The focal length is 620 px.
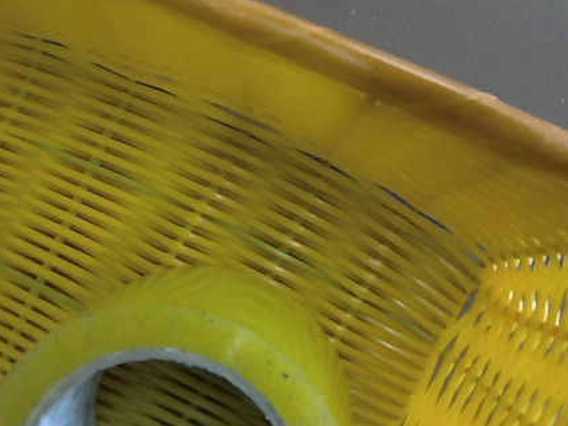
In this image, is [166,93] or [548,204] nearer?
[548,204]

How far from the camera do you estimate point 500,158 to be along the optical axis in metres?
0.156

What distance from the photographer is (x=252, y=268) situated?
219mm

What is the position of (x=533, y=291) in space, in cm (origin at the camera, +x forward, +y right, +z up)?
(18.5, 7.6, -2.4)

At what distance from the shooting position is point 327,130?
0.192m

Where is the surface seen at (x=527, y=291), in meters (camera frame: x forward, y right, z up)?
(0.187, 0.074, -0.024)

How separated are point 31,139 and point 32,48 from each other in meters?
0.033

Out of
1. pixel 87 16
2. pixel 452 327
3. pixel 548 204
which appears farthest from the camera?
pixel 452 327

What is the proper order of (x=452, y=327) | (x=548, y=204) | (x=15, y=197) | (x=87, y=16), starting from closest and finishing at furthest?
(x=548, y=204) → (x=87, y=16) → (x=452, y=327) → (x=15, y=197)

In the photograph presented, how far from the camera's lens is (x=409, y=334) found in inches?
8.42

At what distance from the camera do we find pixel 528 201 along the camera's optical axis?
168mm

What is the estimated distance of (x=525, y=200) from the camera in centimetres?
16.8

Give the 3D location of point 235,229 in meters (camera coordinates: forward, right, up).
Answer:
(0.219, -0.017, -0.006)

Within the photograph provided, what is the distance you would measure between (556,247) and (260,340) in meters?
0.090

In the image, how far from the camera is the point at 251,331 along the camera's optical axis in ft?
0.562

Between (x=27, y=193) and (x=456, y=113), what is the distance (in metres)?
0.159

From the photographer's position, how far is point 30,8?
0.660 feet

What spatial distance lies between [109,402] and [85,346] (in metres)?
0.064

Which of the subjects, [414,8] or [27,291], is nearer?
[414,8]

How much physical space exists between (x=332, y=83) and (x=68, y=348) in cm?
10.2

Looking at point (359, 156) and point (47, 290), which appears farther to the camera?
point (47, 290)

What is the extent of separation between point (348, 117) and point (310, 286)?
6.8 centimetres

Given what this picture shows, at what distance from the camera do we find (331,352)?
208 millimetres
